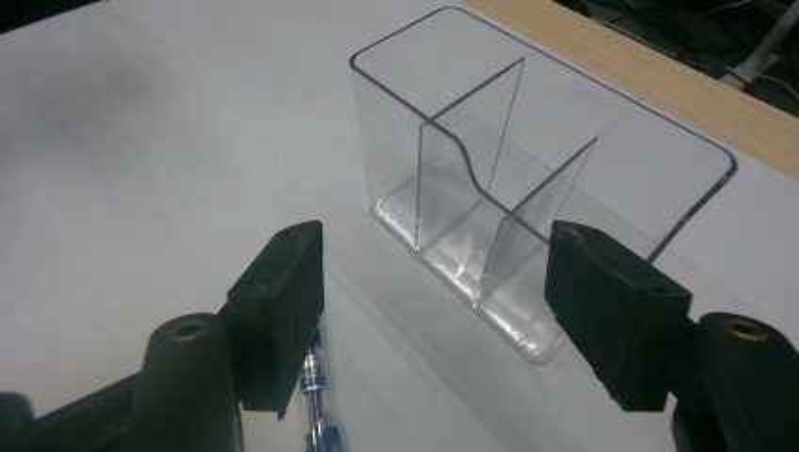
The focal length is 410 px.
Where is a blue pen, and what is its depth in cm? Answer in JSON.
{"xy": [323, 428], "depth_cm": 17.7}
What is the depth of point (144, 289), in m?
0.217
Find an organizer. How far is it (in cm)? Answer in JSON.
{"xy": [509, 144], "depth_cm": 20.0}
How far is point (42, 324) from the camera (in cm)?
20.6
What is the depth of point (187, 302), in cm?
21.2
